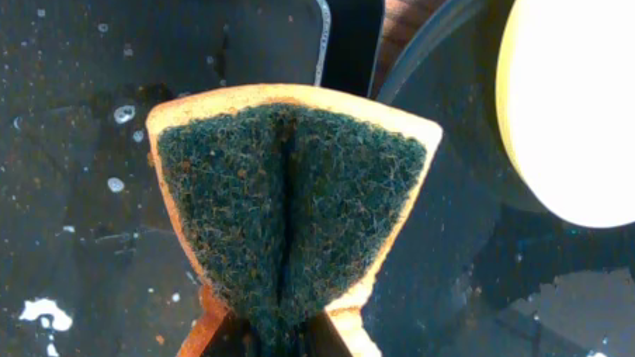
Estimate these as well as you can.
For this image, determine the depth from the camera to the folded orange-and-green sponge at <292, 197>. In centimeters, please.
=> 8.4 cm.
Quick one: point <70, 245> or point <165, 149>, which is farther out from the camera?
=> Point <70, 245>.
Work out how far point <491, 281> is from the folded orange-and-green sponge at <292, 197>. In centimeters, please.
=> 22.7 cm.
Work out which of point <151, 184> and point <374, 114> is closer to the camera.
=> Point <374, 114>.
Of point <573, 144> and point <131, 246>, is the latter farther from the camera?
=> No.
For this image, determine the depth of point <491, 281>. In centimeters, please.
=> 27.8 cm.
